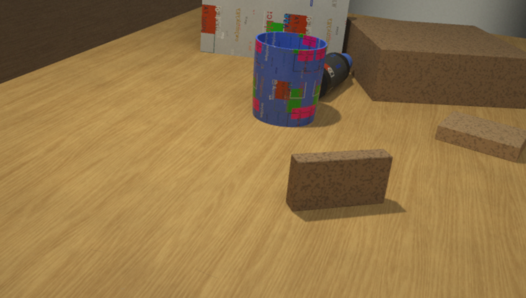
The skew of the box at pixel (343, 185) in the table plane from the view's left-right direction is 18°.
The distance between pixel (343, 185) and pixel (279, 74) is 8.1 inches.
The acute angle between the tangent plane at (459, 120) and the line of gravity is 90°.
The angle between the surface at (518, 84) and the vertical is 0°.
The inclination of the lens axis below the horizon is 25°.
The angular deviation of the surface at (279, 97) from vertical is 3°.
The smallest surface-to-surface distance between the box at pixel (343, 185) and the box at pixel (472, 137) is 7.7 inches.
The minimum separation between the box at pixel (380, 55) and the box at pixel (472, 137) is 3.1 inches.
